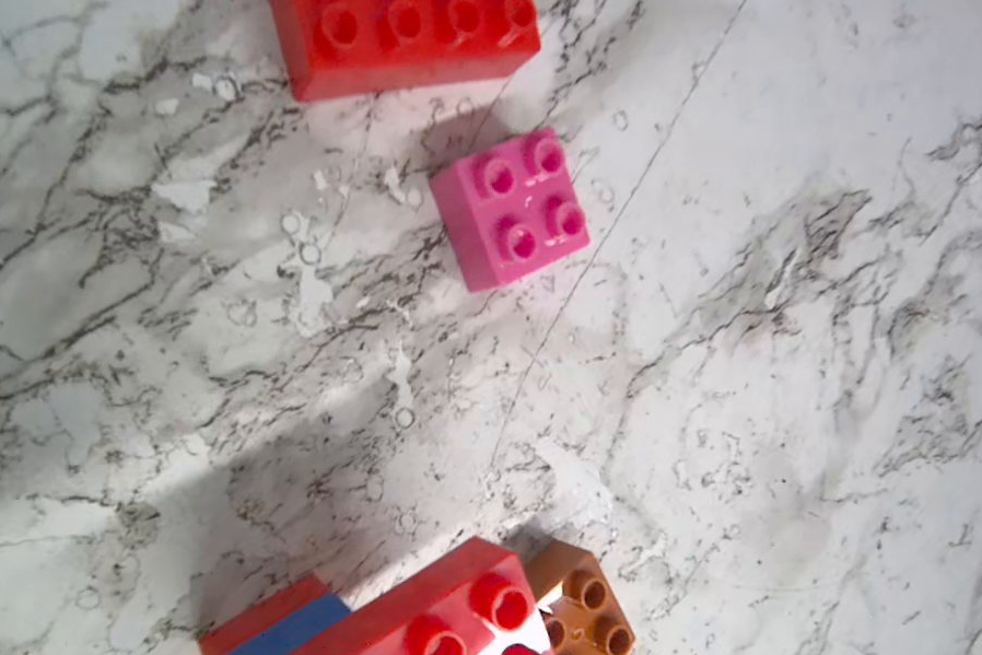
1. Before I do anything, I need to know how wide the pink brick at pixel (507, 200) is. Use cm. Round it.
3 centimetres
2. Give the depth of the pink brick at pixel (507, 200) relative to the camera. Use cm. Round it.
18 centimetres
